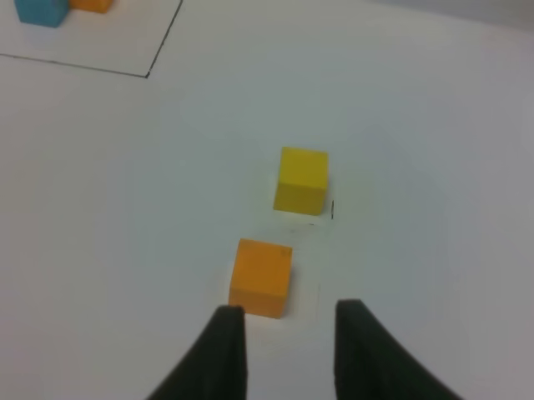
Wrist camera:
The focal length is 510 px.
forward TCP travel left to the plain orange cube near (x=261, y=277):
8.1 inches
